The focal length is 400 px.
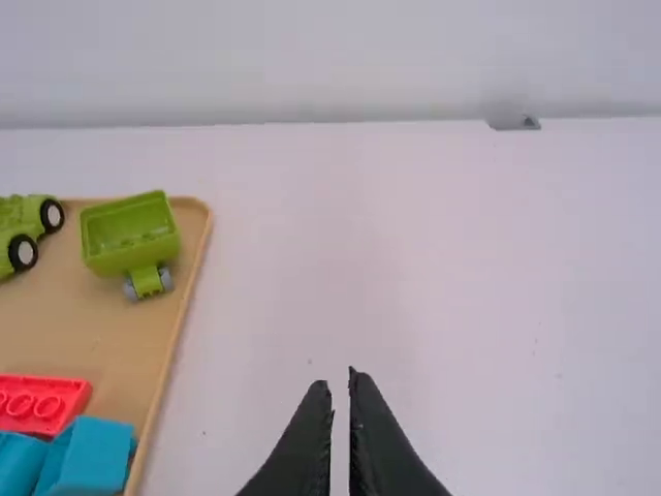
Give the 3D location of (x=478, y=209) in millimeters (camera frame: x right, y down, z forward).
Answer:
(133, -41, 385)

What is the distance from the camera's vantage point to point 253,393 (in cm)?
24.9

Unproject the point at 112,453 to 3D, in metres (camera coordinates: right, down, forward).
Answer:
(-0.117, 0.103, 0.205)

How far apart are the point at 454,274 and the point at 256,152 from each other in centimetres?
26.9

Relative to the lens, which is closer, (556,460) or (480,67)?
(556,460)

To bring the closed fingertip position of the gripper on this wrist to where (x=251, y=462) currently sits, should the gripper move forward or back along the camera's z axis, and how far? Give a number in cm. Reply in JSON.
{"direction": "forward", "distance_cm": 12.5}

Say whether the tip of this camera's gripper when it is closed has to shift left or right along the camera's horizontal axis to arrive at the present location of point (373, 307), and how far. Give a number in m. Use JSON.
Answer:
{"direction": "right", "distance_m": 0.025}

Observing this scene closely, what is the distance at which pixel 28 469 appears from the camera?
201 millimetres

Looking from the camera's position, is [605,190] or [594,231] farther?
[605,190]

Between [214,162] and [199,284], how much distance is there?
0.184 metres

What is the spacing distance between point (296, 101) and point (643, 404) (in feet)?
1.544

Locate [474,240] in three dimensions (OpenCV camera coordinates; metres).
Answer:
(0.118, -0.010, 0.353)

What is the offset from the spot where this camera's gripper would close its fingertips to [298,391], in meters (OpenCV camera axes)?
(-0.026, 0.052, 0.156)

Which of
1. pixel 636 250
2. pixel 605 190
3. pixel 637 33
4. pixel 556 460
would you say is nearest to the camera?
pixel 556 460

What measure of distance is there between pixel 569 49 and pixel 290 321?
1.600 ft

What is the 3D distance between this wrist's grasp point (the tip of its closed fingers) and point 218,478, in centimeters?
16.0

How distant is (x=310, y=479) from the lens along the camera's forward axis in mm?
55

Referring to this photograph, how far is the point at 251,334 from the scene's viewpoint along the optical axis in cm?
28.0

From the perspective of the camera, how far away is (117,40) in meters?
0.467

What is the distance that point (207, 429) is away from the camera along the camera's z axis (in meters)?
0.233

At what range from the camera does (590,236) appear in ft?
1.174

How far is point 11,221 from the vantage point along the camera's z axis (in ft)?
1.079

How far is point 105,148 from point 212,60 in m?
0.164

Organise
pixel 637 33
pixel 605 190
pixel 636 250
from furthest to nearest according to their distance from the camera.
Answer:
1. pixel 637 33
2. pixel 605 190
3. pixel 636 250

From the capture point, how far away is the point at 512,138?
1.599ft

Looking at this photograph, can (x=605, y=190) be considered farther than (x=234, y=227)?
Yes

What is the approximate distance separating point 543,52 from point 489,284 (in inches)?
14.03
